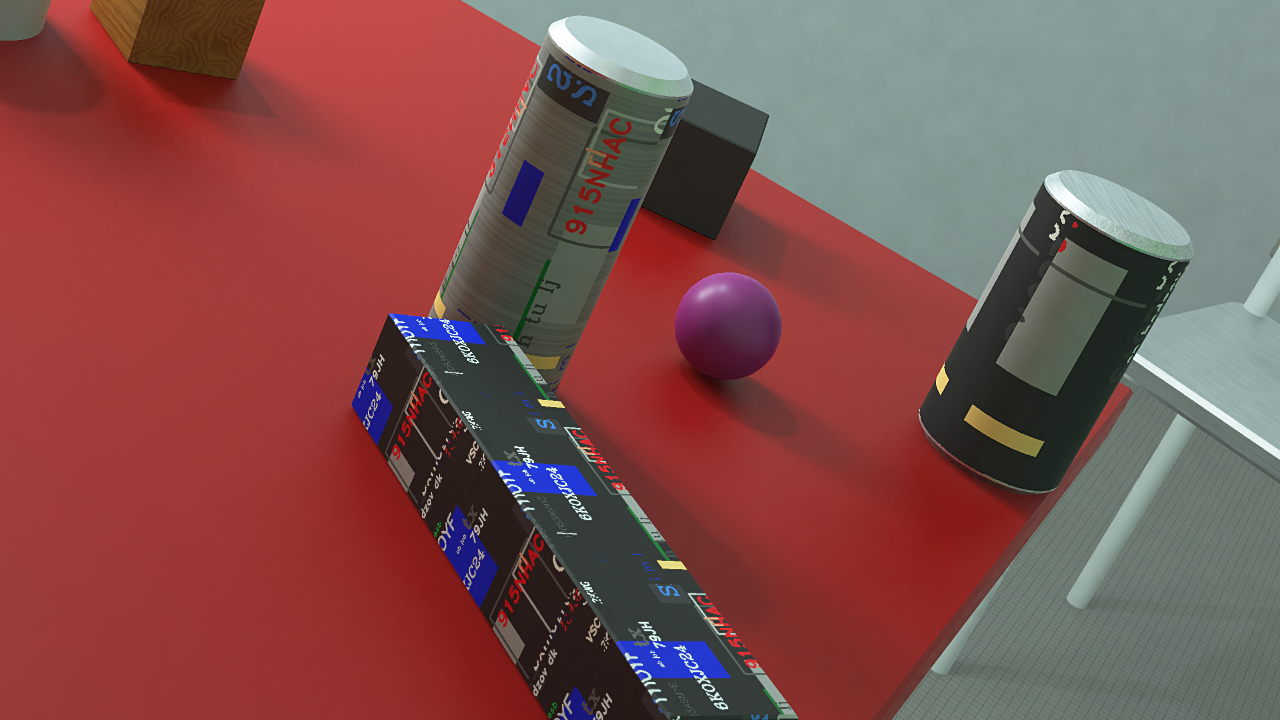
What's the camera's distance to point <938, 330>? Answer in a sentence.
Seen from the camera, point <938, 330> lies at a depth of 0.991 m.
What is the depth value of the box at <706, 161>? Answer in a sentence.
The box at <706, 161> has a depth from the camera of 0.957 m.
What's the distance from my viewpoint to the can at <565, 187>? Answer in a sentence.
Looking through the camera, the can at <565, 187> is about 0.698 m away.
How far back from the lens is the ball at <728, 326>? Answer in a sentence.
Measured from the camera, the ball at <728, 326> is 0.812 m away.
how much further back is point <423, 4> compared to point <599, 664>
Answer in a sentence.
Seen from the camera, point <423, 4> lies further off than point <599, 664> by about 0.523 m.
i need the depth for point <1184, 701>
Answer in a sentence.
Point <1184, 701> lies at roughly 2.638 m from the camera.
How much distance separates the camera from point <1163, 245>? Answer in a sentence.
The range from the camera to point <1163, 245> is 0.813 m.
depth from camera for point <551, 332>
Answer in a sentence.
Point <551, 332> lies at roughly 0.725 m from the camera.
